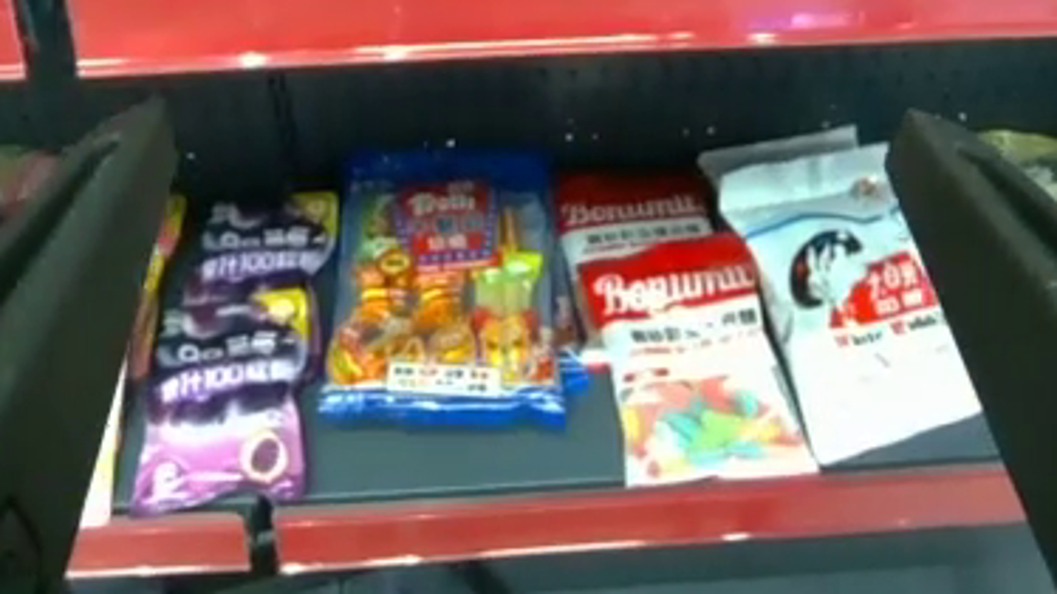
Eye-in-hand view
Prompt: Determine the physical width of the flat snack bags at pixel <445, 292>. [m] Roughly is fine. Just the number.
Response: 0.15

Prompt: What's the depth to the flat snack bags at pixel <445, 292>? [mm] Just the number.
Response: 669

